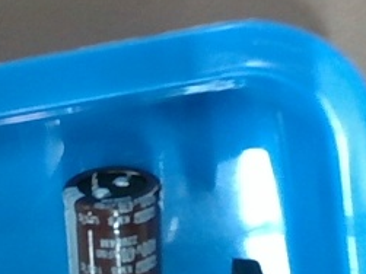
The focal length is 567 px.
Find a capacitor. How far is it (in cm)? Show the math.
Pixel: (116, 255)
Edges: (69, 254), (161, 253)
Apparent span = sqrt((161 - 69)^2 + (254 - 253)^2) = 92 px
True span: about 2.8 cm
Depth = focal length * true span / apparent span = 567 * 2.8 / 92 = 17.3 cm
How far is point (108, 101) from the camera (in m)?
0.150
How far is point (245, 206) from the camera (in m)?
0.188
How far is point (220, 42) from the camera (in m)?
0.144
